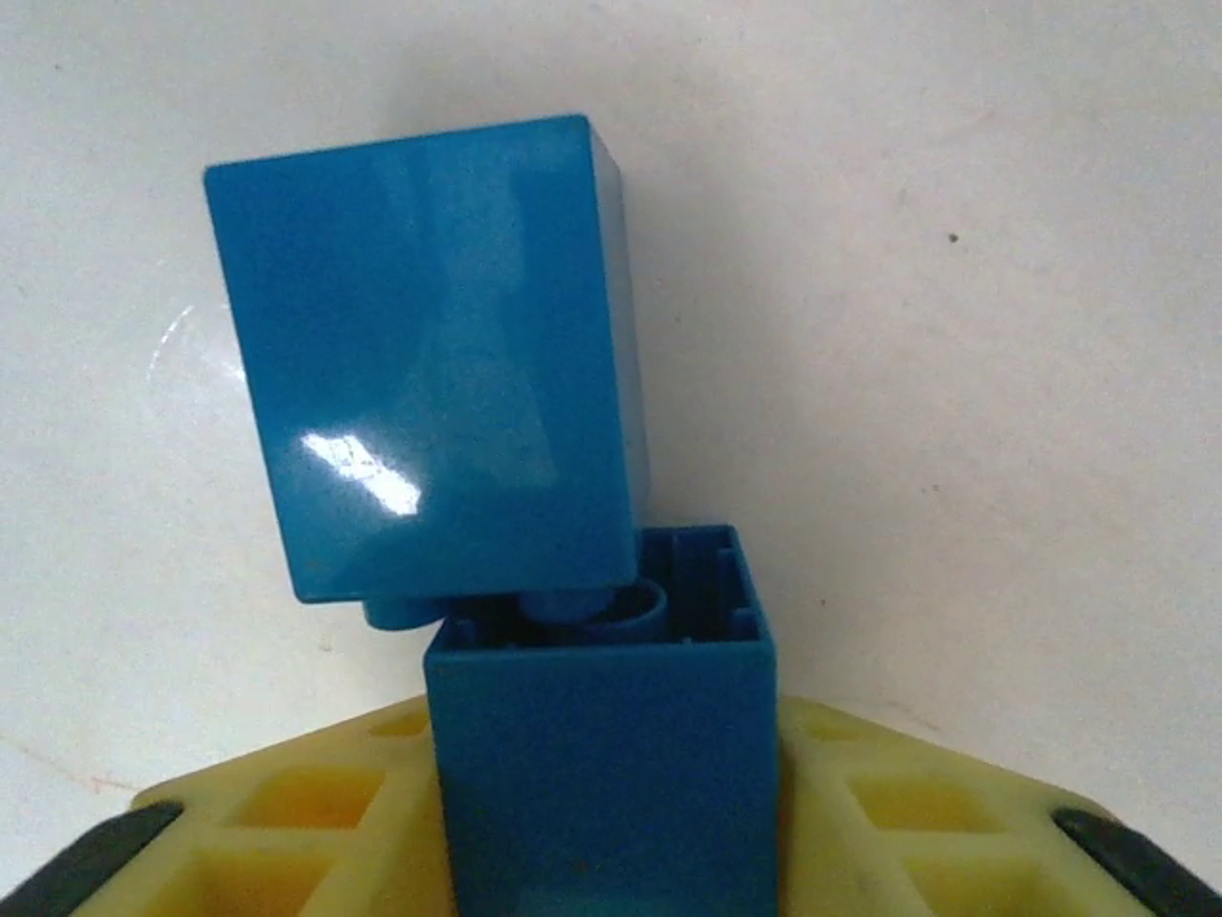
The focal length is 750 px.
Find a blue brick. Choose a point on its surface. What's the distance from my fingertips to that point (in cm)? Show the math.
Where the fingertips would meet: at (618, 727), depth ≈ 9.4 cm
Blue brick: at (602, 765), depth ≈ 6.9 cm
Ahead = object depth - fingertip depth = 6.9 - 9.4 = -2.5 cm
Right of the fingertips ≈ -0.2 cm
Down from the fingertips ≈ -0.5 cm
Straight-line distance = sqrt(ahead^2 + right^2 + down^2) = sqrt((-2.5)^2 + (-0.2)^2 + (-0.5)^2) = 2.6 cm
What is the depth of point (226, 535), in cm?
10.2
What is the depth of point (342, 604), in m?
0.103
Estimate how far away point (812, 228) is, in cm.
8.5
